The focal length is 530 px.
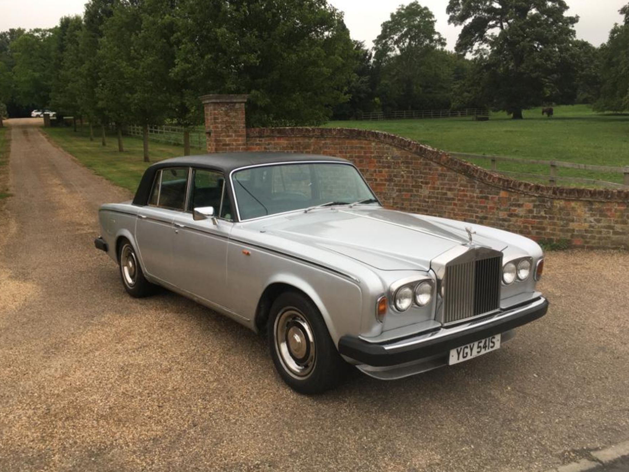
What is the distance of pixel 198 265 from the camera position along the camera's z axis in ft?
15.1

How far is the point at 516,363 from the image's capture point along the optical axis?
416 centimetres

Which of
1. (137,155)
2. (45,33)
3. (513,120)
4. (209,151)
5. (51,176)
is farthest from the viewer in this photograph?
(45,33)

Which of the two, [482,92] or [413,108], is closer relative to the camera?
[482,92]

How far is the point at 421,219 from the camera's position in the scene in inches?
181

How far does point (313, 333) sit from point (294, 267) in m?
0.46

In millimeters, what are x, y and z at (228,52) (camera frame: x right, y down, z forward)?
(-1920, -4070, 11932)

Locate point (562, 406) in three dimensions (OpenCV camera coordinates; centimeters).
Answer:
(164, 113, 352)

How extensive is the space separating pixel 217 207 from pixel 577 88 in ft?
202

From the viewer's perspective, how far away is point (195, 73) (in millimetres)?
12474

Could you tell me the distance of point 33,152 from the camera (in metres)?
31.0

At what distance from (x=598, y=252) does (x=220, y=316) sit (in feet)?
17.5

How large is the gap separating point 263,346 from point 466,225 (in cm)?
197

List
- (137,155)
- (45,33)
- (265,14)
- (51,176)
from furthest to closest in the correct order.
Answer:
(45,33)
(137,155)
(51,176)
(265,14)

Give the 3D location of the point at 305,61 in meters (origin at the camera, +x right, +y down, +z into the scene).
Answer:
(-0.21, -3.91, 12.06)

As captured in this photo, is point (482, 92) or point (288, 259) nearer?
point (288, 259)

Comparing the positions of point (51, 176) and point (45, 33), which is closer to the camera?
point (51, 176)

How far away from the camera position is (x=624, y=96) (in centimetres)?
3563

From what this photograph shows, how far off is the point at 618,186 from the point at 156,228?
848cm

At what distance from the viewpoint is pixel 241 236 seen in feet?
13.4

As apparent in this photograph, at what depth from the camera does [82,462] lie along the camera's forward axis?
2.94 m

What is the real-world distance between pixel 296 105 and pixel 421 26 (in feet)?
233

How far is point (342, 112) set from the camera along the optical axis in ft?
243
